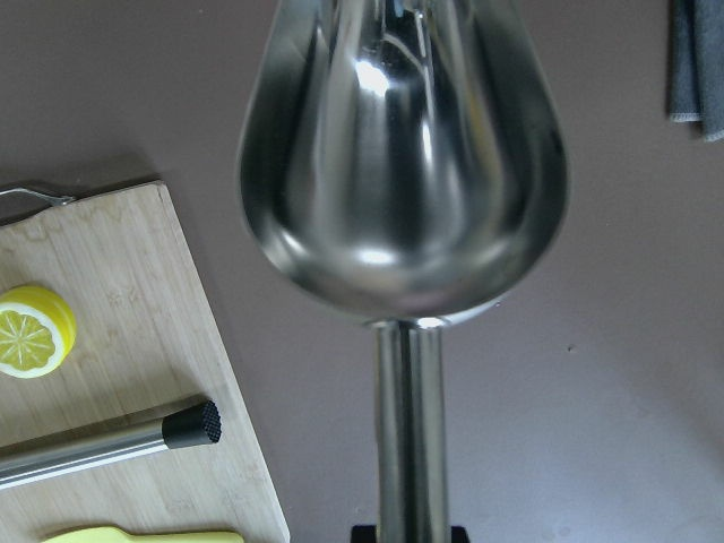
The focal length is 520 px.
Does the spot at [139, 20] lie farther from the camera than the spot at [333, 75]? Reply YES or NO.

YES

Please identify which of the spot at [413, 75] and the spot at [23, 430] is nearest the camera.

the spot at [413, 75]

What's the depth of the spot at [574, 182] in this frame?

38 cm

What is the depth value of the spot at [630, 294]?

42 cm

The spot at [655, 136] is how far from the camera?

38 cm

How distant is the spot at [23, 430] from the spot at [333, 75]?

40 cm

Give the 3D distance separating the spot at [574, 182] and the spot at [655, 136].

7 cm

